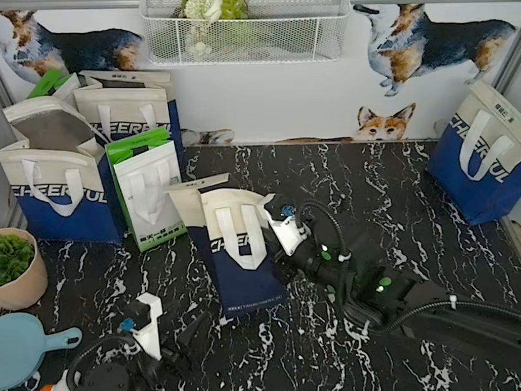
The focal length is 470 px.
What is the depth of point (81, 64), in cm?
108.2
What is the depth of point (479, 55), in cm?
108.8
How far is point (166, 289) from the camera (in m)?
0.978
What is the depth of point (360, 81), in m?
1.137
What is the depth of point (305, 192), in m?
1.142
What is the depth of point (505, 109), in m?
0.956
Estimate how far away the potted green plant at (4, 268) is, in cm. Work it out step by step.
Endpoints: (4, 227), (4, 308)
Actual size ~ 15.9 cm
Size in pixels = 308 - 227 = 81 px
Distance from the camera = focal length * actual size / size in pixels = 470 * 15.9 / 81 = 92.3 cm
